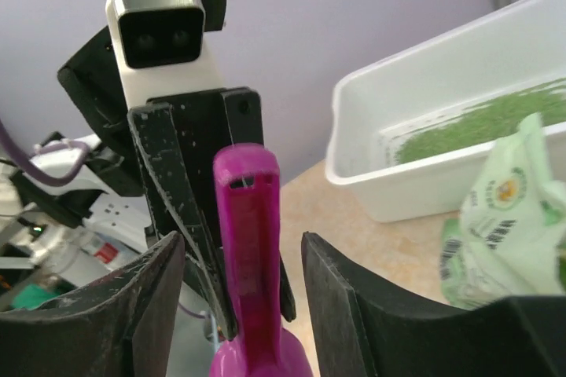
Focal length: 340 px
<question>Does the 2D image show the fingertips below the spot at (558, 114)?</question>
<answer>yes</answer>
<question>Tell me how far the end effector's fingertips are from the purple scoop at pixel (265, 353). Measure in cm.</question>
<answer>6.7 cm</answer>
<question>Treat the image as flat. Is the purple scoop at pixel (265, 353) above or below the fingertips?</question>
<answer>below</answer>
